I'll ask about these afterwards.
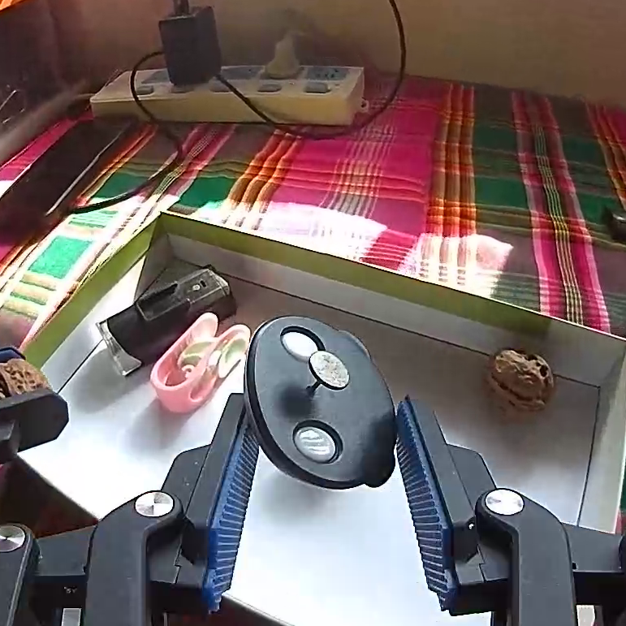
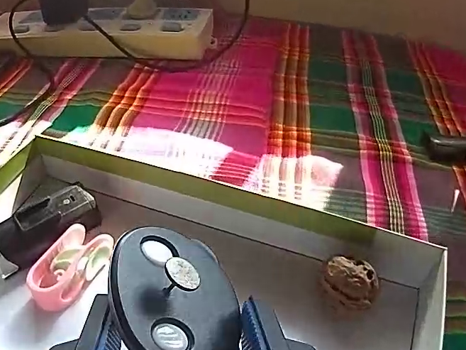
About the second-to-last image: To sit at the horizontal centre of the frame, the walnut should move left.
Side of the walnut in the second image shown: right.
